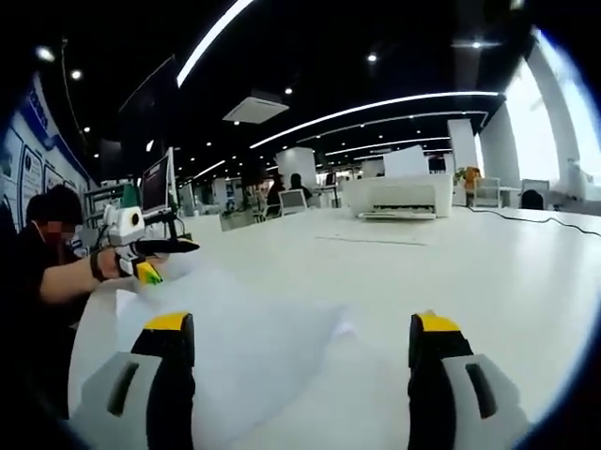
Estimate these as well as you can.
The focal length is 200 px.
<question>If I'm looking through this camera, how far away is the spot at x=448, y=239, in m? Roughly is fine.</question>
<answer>0.34 m.</answer>
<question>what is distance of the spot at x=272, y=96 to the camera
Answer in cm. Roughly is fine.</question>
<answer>293 cm.</answer>
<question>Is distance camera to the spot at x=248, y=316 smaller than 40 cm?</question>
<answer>Yes.</answer>
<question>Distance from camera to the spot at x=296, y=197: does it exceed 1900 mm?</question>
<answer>Yes.</answer>
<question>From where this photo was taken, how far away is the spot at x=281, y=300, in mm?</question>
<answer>231 mm.</answer>
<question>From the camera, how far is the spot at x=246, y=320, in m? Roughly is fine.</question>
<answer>0.19 m.</answer>
